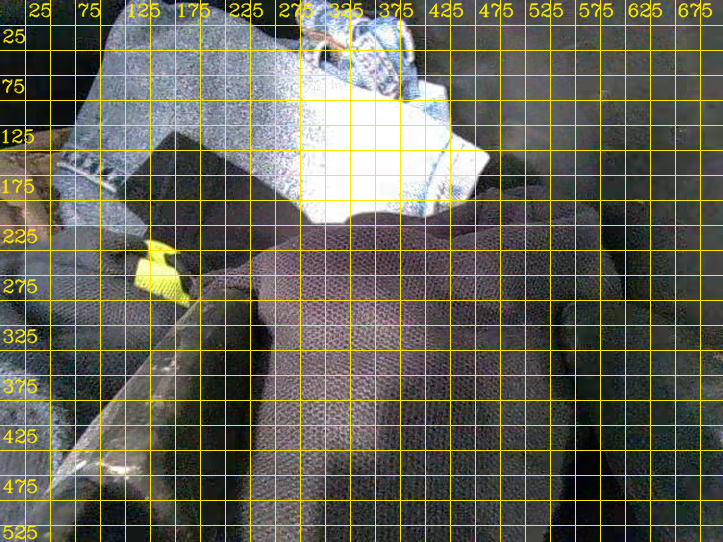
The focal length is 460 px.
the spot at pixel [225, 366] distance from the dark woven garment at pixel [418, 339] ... 3.3 centimetres.
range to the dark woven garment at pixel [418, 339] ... 7.7 centimetres.
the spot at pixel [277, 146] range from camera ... 19.2 centimetres.
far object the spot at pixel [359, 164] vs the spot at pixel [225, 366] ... The spot at pixel [359, 164].
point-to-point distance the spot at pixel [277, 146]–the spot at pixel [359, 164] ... 3.7 centimetres.
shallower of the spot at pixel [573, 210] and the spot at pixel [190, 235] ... The spot at pixel [573, 210].
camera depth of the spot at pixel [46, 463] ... 7.8 centimetres.
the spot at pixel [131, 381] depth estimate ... 6.7 centimetres.
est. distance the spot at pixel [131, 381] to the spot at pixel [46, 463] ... 2.8 centimetres.
